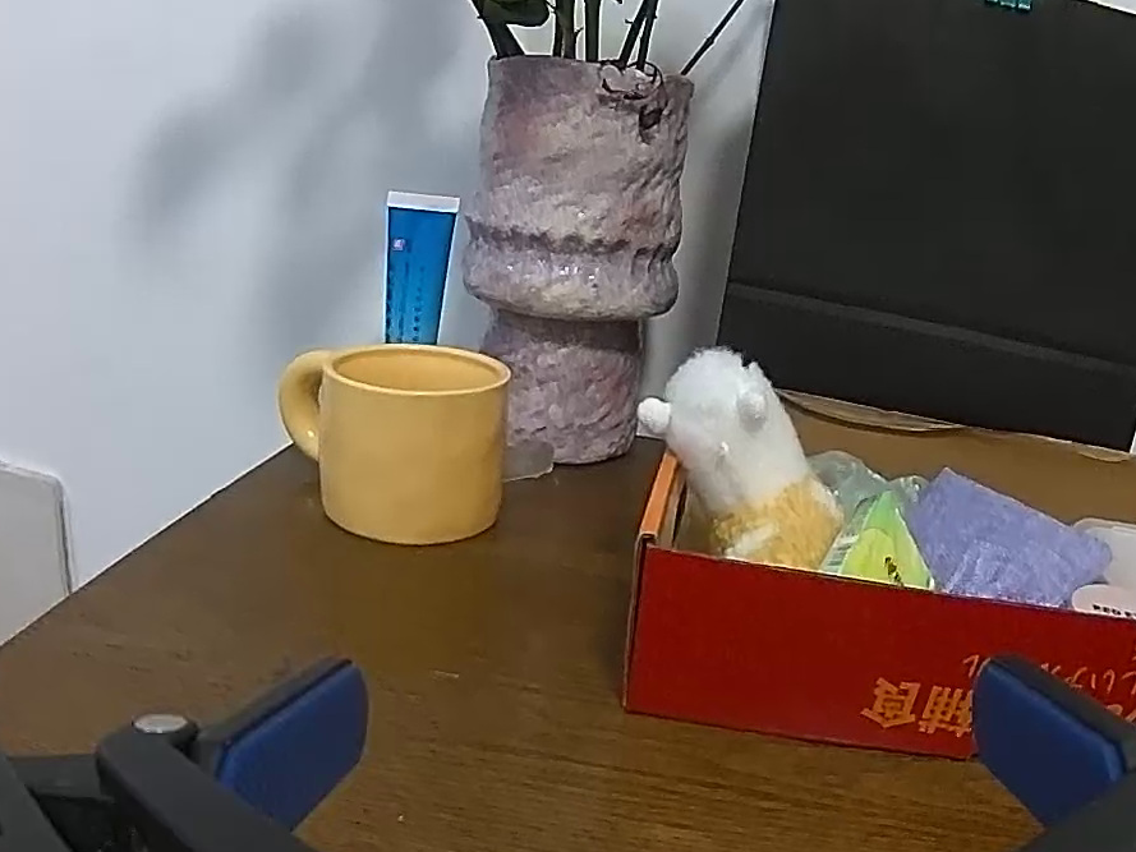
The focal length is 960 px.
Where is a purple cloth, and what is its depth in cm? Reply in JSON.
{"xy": [985, 546], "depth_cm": 39.6}
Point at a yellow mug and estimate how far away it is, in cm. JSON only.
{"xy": [403, 429], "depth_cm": 43.0}
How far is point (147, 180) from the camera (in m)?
0.69
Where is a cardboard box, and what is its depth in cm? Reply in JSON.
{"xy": [730, 643], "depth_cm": 32.7}
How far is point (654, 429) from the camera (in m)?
0.39
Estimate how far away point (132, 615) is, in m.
0.34
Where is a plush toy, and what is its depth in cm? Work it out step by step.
Position in the image: (722, 418)
Edge pixels: (696, 495), (797, 437)
Apparent span = √((797 - 696)² + (495 - 437)²) = 116 px
Real span ≈ 4.8 cm
Distance from the camera = focal length · real span / apparent span = 960 · 4.8 / 116 = 39.7 cm
